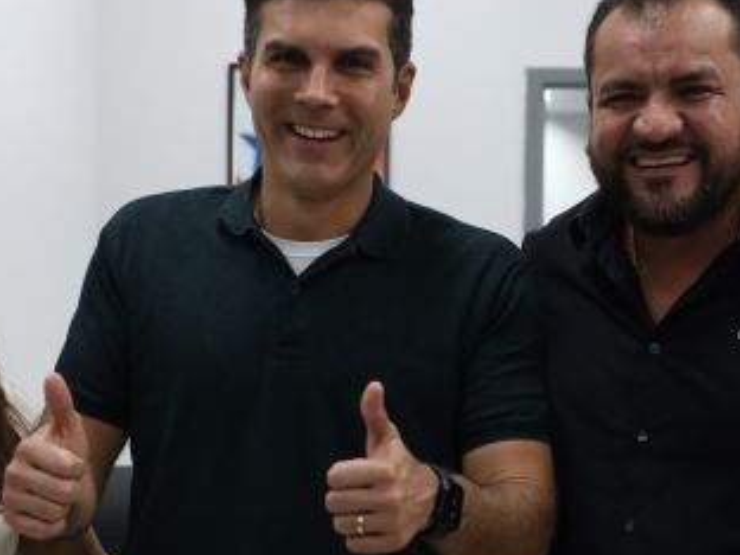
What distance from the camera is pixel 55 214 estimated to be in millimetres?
4352

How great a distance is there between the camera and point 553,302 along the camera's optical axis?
169 cm

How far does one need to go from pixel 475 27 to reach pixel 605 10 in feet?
10.1

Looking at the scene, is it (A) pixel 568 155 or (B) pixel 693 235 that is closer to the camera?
(B) pixel 693 235

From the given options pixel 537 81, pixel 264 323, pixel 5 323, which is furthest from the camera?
pixel 537 81

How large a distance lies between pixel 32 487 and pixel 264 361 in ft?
0.89

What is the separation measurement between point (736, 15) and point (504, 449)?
55 centimetres

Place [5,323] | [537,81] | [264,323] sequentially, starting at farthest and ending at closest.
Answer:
[537,81], [5,323], [264,323]

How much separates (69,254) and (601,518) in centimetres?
319

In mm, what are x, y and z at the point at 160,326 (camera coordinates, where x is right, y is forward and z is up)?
(-228, 1588, -54)

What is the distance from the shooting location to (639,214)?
1606mm

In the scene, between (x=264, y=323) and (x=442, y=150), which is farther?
(x=442, y=150)

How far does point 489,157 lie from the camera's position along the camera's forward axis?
471cm

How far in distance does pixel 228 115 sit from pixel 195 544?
11.0ft

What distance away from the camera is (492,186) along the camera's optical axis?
15.5ft

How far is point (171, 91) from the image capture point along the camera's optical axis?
4807 mm

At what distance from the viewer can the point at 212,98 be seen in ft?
15.7

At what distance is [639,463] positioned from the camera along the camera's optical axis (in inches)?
62.2

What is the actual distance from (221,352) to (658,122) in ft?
1.75

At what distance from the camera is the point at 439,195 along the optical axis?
474cm

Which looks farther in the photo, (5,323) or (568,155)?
(568,155)

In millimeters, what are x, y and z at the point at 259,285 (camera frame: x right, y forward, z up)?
(-119, 1575, -10)

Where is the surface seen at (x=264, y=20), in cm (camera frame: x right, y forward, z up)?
(-11, 161, 28)
